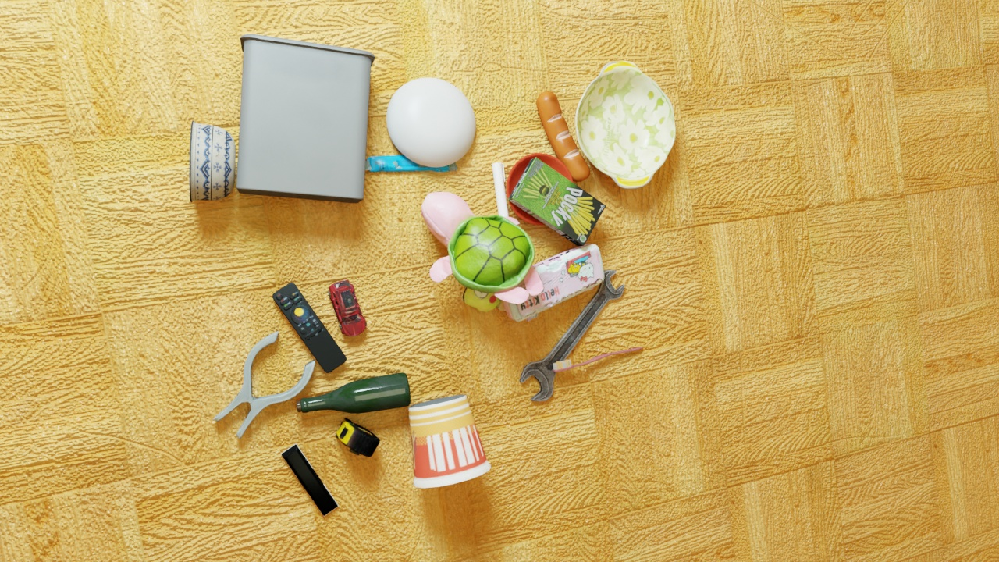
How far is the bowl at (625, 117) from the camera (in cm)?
125.1
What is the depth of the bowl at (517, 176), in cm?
122.1
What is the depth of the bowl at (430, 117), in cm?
115.5
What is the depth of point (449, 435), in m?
1.083
